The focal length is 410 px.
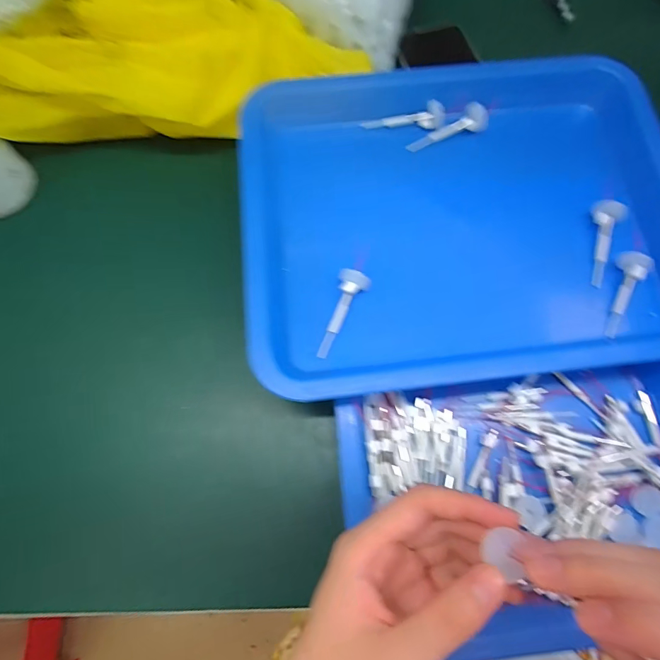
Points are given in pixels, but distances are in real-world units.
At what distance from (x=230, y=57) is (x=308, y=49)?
70 millimetres

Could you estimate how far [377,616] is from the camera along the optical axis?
0.17 m

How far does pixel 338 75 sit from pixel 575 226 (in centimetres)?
23.8

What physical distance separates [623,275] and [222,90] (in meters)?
0.35

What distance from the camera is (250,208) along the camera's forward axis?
0.981ft

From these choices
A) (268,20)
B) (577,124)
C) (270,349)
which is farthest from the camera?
(268,20)

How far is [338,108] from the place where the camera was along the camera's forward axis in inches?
13.63

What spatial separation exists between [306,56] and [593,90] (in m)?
0.24

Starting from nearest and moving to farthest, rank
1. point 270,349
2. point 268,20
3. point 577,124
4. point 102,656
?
1. point 270,349
2. point 577,124
3. point 268,20
4. point 102,656

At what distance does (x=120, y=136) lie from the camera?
38.7 cm

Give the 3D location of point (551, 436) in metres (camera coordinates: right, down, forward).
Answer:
(0.165, 0.079, 0.292)

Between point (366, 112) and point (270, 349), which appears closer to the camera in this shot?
point (270, 349)

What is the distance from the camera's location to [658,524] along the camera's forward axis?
27.5 centimetres

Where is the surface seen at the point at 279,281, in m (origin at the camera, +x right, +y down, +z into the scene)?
(-0.036, -0.035, 0.303)

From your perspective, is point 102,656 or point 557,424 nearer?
point 557,424

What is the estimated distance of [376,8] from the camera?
359 millimetres

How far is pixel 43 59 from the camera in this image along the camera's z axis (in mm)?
333

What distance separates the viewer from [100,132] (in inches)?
14.97

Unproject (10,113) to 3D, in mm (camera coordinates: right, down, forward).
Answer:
(-266, -182, 362)

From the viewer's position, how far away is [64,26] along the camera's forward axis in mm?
334

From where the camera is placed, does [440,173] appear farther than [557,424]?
Yes

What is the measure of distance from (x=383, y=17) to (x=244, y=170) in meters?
0.21

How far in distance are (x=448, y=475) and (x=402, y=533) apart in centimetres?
11.5
